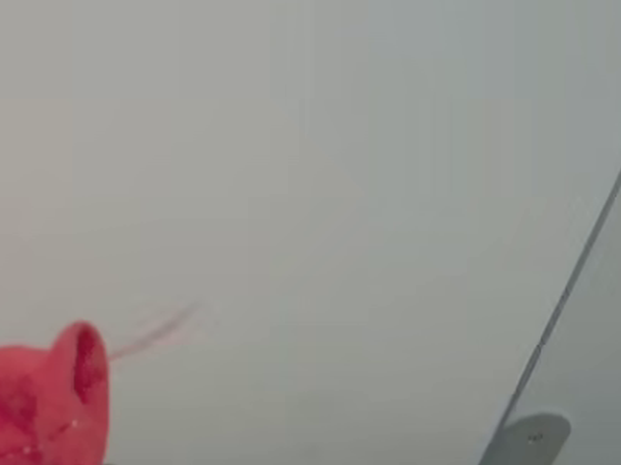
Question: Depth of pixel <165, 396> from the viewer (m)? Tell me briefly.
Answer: The distance between the lens and pixel <165, 396> is 0.391 m.

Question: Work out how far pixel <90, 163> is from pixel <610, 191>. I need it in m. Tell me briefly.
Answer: Straight-line distance, pixel <90, 163> to pixel <610, 191>: 0.234 m.

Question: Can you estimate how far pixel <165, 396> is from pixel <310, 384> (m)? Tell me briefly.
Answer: A straight line from pixel <310, 384> to pixel <165, 396> would be 0.076 m long.

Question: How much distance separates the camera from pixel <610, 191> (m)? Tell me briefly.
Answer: In camera coordinates, pixel <610, 191> has a depth of 0.401 m.

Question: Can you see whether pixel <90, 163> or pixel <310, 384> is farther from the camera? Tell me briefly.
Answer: When pixel <90, 163> and pixel <310, 384> are compared by camera distance, the farther is pixel <310, 384>.

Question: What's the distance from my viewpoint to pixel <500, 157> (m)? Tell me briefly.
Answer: Pixel <500, 157> lies at roughly 0.371 m from the camera.

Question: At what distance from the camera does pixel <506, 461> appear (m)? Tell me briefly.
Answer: The camera sees pixel <506, 461> at a depth of 0.490 m.

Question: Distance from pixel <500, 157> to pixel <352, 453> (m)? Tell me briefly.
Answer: The distance separating pixel <352, 453> and pixel <500, 157> is roughly 0.179 m.

